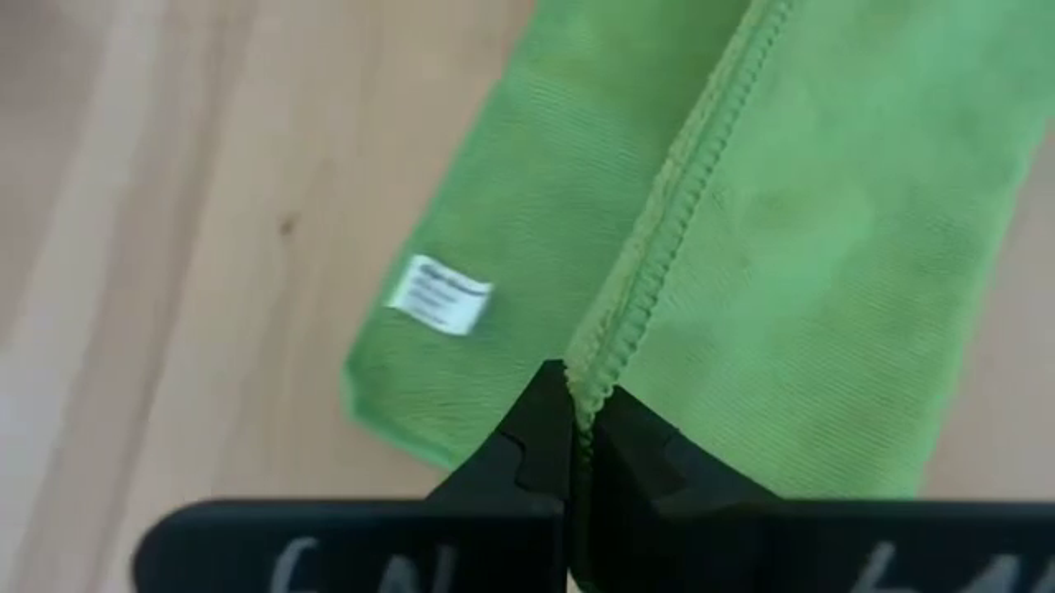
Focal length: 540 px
From the camera's view, to reach the white tag, which way must the green towel located at [722, 205] travel horizontally?
Answer: left
Is the white tag too wide for a 3 cm grip? (yes/no)
Answer: no
As seen in the frame, should the white tag be carried up or down to reach the green towel located at [722, 205]?
Answer: up
